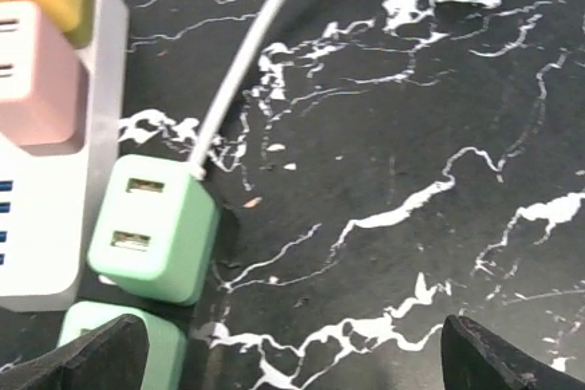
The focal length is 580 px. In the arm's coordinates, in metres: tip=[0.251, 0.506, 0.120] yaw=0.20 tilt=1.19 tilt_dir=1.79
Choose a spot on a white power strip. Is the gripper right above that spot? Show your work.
White power strip: pixel (18, 272)
Going straight down, the gripper lands at: (313, 374)
Error right in the image: about -0.114 m
Error up in the image: about 0.037 m
Image right, in the arm's axes = (cos(yaw), sin(yaw)) = (cos(0.20), sin(0.20)) = (0.980, 0.199)
Image up, in the arm's axes = (-sin(yaw), cos(yaw)) = (-0.199, 0.980)
Move = error right * image right + error up * image up = -0.114 * (0.980, 0.199) + 0.037 * (-0.199, 0.980) = (-0.119, 0.014) m
New position = tip + move = (0.251, 0.506) + (-0.119, 0.014) = (0.132, 0.520) m
Length of the move = sqrt((-0.119)^2 + 0.014^2) = 0.120 m
Lined up (within 0.02 m)? 0.120 >= 0.02, so no
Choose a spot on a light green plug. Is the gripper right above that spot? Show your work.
Light green plug: pixel (155, 227)
Going straight down, the gripper lands at: (313, 374)
Error right in the image: about -0.044 m
Error up in the image: about 0.038 m
Image right, in the arm's axes = (cos(yaw), sin(yaw)) = (cos(0.20), sin(0.20)) = (0.980, 0.199)
Image up, in the arm's axes = (-sin(yaw), cos(yaw)) = (-0.199, 0.980)
Move = error right * image right + error up * image up = -0.044 * (0.980, 0.199) + 0.038 * (-0.199, 0.980) = (-0.051, 0.028) m
New position = tip + move = (0.251, 0.506) + (-0.051, 0.028) = (0.200, 0.534) m
Length of the move = sqrt((-0.051)^2 + 0.028^2) = 0.058 m
Lined up (within 0.02 m)? 0.058 >= 0.02, so no
